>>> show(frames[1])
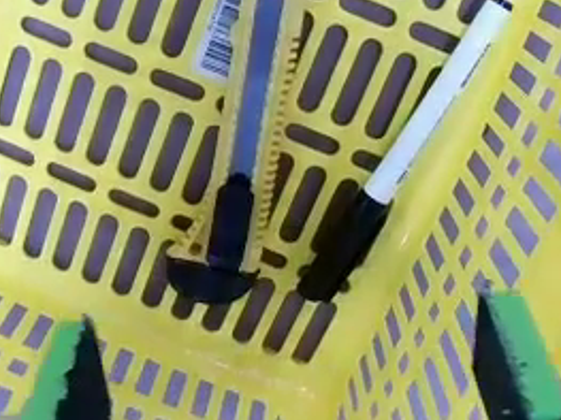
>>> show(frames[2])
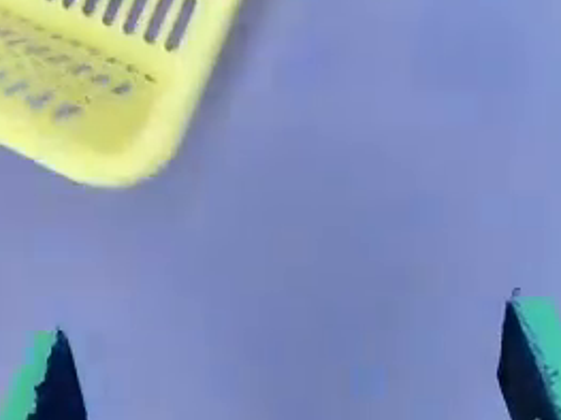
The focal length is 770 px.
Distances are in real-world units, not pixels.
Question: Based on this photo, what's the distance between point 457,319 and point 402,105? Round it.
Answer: ~0.13 metres

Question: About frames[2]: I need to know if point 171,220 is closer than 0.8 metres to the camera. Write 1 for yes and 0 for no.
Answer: 1

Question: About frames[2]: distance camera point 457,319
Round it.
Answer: ~0.45 metres

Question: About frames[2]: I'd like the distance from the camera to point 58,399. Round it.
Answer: ~0.13 metres

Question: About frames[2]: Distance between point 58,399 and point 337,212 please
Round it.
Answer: ~0.33 metres

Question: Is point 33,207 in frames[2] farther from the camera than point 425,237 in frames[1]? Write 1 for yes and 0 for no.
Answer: 1

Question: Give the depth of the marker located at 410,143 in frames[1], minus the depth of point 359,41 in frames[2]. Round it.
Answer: -0.15 metres

